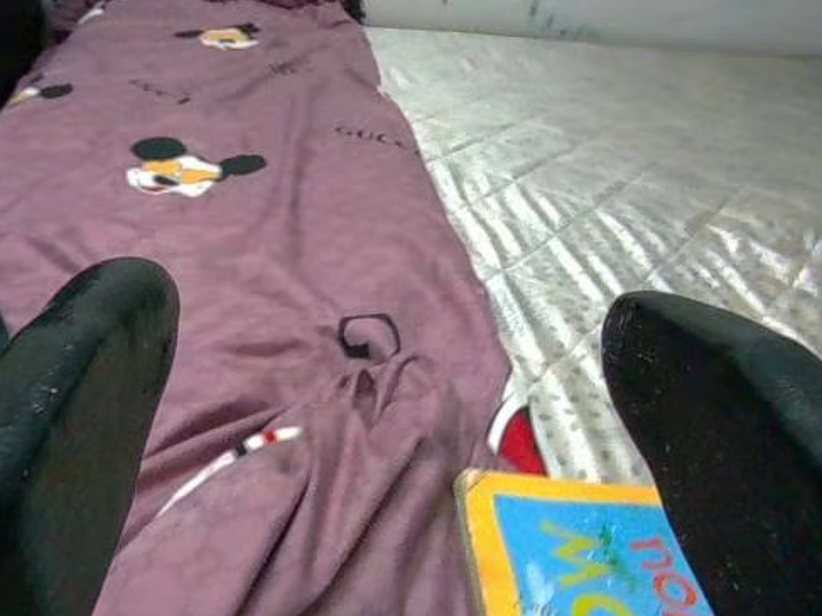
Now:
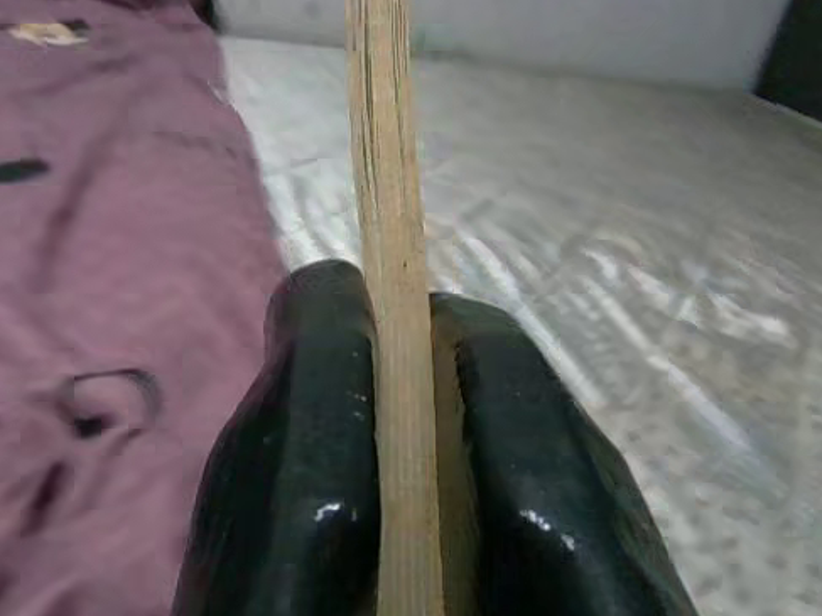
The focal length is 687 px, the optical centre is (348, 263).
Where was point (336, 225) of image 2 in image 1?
[491, 204]
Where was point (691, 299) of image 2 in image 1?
[808, 270]
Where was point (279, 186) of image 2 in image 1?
[439, 171]
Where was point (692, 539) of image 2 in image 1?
hidden
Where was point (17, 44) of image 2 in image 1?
[208, 50]
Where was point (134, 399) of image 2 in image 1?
[386, 334]
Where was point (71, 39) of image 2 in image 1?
[246, 42]
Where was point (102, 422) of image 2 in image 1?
[368, 348]
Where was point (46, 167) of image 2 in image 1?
[263, 162]
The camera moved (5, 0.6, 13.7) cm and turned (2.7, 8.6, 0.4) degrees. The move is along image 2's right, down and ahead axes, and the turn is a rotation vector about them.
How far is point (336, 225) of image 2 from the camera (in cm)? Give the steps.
In image 1: (491, 204)
Lens distortion: small
Corrected for the turn = (491, 204) rotated by (-2.7, -8.6, -0.4) degrees = (385, 237)
Disparity in x = 385 - 336 = 49 px
Pixels from centre = 385 - 348 = 37 px
Depth = (focal length × move right - pixels from centre × move ahead) / disparity = (687 × 5 - 37 × 13.7) / 49 = (3435 - 506.9) / 49 = 2928.1 / 49 = 59.8 cm
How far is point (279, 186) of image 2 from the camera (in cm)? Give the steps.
In image 1: (439, 171)
Lens distortion: small
Corrected for the turn = (439, 171) rotated by (-2.7, -8.6, -0.4) degrees = (335, 204)
Disparity in x = 335 - 279 = 56 px
Pixels from centre = 335 - 348 = -13 px
Depth = (focal length × move right - pixels from centre × move ahead) / disparity = (687 × 5 - (-13) × 13.7) / 56 = (3435 - (-178.1)) / 56 = 3613.1 / 56 = 64.5 cm
